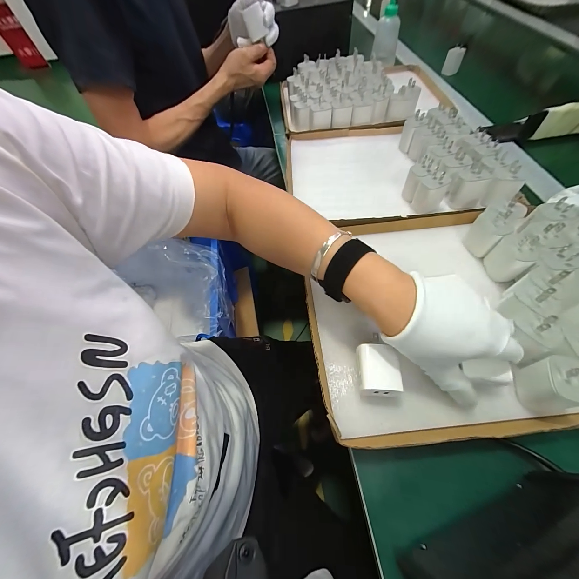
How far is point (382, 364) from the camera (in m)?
0.255
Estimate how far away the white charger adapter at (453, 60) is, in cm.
68.0
